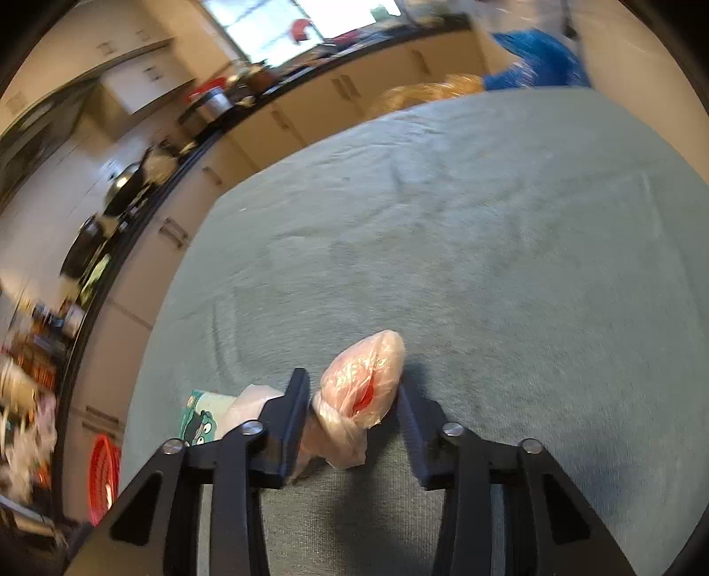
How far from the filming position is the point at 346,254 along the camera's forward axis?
203mm

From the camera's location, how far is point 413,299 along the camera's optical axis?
15.7 centimetres

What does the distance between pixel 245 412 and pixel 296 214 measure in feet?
0.69

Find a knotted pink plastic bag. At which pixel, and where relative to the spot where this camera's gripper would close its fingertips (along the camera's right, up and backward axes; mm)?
[361, 390], offset (4, 3, 24)

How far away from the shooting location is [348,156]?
0.963 feet

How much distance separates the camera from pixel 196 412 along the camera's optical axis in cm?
15.1

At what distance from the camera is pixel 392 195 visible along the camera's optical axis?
0.711ft

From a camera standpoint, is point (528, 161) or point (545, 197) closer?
point (545, 197)

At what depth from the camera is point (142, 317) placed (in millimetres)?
759

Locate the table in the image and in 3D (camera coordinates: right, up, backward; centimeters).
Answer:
(488, 266), at (8.2, 2.3, -14.4)

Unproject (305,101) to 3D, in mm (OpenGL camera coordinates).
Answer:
(-222, 1032, -1082)

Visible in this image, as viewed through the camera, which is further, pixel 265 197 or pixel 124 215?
pixel 124 215

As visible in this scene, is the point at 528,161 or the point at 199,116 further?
the point at 199,116

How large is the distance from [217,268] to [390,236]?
21.1 cm

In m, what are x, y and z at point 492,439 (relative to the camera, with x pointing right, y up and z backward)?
(0.064, -0.060, -0.099)

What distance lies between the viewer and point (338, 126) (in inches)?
47.16

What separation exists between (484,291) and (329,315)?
9.8 centimetres

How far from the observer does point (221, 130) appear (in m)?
1.19

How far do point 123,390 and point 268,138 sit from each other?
55.23 inches
